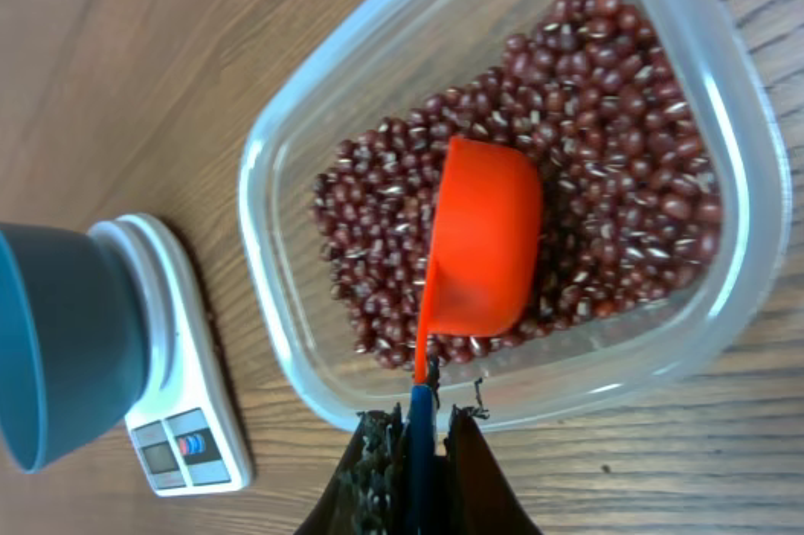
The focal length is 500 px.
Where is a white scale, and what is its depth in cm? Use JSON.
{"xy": [183, 427], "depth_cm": 35.7}
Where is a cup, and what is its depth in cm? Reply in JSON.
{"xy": [58, 320], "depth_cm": 28.1}
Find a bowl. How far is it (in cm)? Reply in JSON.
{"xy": [620, 369], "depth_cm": 10.8}
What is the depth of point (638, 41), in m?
0.127
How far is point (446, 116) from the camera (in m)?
0.170
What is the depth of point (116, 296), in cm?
31.7
